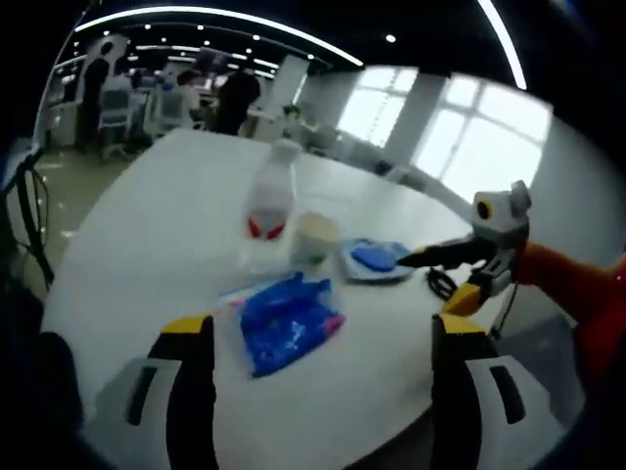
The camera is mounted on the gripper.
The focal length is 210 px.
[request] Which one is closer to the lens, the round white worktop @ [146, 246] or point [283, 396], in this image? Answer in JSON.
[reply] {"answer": "point [283, 396]"}
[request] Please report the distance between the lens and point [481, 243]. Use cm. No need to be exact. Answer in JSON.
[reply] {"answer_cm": 22}
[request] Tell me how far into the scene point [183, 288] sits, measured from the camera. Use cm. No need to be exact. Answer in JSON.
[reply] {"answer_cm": 20}
